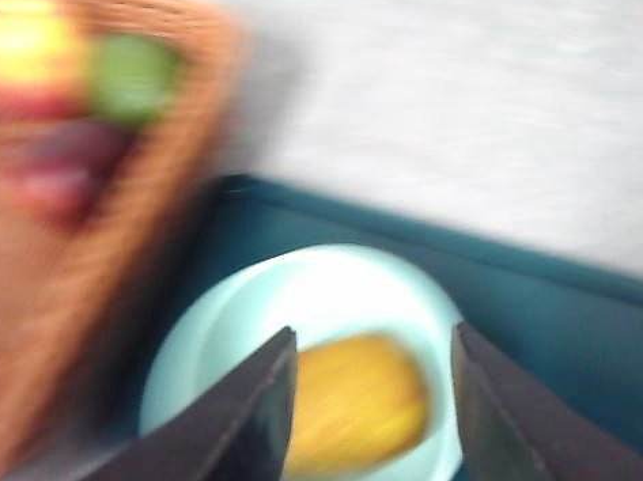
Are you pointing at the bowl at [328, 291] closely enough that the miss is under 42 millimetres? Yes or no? no
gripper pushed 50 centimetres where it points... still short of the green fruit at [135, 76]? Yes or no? no
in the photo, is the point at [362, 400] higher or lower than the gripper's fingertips lower
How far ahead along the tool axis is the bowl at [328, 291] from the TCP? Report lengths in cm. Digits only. 13.8
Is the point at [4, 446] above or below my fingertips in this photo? below
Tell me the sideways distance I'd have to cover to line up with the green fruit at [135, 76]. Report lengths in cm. left 12.2
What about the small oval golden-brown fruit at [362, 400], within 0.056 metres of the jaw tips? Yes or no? no
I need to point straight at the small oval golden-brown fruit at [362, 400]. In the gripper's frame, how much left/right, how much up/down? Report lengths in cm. left 0.4 and down 9.3
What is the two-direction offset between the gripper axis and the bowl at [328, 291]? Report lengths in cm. left 2.0 and down 6.7
